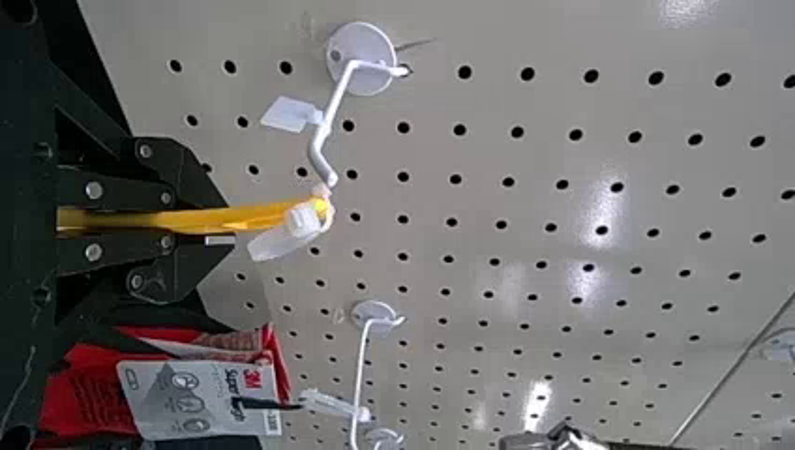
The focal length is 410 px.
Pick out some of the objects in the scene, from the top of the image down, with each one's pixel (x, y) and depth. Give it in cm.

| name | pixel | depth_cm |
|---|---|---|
| white metal hook | [315, 156] | 11.8 |
| shiny metal object | [582, 212] | 22.8 |
| white metal hook | [374, 314] | 29.1 |
| red packaged glove | [85, 398] | 24.5 |

